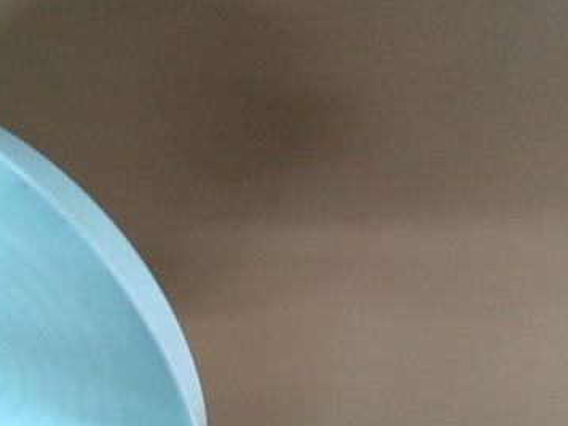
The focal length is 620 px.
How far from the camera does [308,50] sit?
0.889ft

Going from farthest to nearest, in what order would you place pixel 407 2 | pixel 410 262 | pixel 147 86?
pixel 410 262 > pixel 147 86 > pixel 407 2

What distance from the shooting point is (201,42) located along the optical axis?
268mm

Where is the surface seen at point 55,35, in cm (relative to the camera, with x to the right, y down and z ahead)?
(-9.9, -7.6, 26.5)

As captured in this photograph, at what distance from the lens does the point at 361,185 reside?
0.313 metres

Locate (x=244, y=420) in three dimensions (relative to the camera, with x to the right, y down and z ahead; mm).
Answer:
(-28, 149, 433)

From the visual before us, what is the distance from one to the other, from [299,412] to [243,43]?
0.863 feet

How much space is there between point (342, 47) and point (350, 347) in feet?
0.638

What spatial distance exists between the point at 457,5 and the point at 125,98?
14.8cm

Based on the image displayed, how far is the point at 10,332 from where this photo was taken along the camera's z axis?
0.167 metres

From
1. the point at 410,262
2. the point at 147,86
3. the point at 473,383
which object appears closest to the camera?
the point at 147,86

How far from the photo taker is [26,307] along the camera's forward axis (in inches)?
6.39

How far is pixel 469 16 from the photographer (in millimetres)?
263

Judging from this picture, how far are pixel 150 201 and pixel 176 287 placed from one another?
2.45 inches

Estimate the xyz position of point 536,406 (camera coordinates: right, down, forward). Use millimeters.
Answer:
(163, 125, 400)

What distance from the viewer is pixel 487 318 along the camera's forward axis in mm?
372

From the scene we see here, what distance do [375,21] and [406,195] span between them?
3.59 inches

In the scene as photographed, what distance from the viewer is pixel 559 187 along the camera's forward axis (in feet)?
1.032

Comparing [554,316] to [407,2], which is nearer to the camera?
[407,2]

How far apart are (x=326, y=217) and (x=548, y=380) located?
0.188 metres

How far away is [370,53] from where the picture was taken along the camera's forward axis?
0.272 metres

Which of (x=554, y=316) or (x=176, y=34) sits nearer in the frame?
(x=176, y=34)

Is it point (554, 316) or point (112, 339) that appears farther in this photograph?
point (554, 316)
